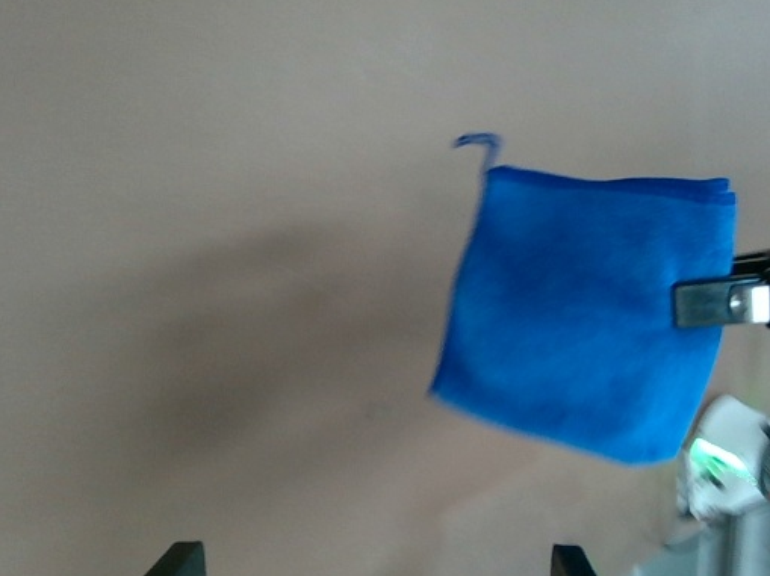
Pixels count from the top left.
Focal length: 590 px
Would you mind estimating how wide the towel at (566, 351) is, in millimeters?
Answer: 143 mm
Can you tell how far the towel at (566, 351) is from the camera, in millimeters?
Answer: 317 mm
